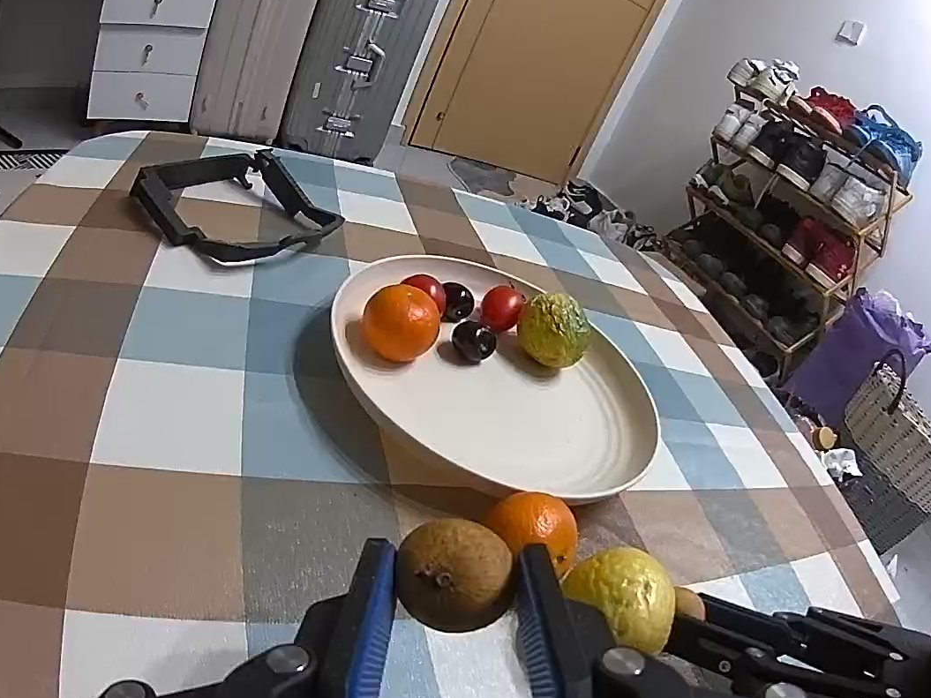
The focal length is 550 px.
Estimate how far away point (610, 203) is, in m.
2.63
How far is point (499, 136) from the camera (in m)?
2.54
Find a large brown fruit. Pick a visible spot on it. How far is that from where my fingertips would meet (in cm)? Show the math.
Where the fingertips would meet: pixel (454, 558), depth ≈ 13.1 cm
Large brown fruit: pixel (455, 574), depth ≈ 11.7 cm
Forward = object depth - fingertip depth = 11.7 - 13.1 = -1.4 cm
Right of the fingertips ≈ 0.0 cm
Down from the fingertips ≈ 0.0 cm
Distance = √(forward² + right² + down²) = √((-1.4)² + 0.0² + 0.0²) = 1.4 cm
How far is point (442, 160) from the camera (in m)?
2.48
